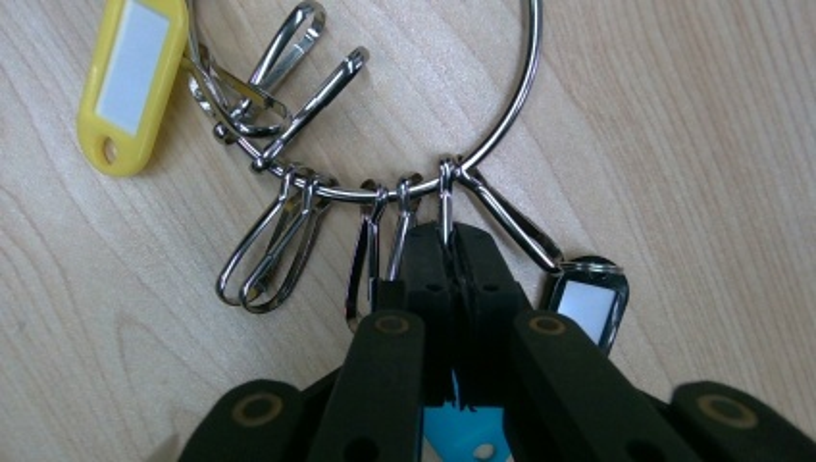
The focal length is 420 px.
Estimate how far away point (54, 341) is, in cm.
10.8
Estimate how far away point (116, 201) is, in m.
0.104
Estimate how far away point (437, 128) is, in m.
0.105
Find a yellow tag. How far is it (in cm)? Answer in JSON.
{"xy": [143, 29], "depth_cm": 9.3}
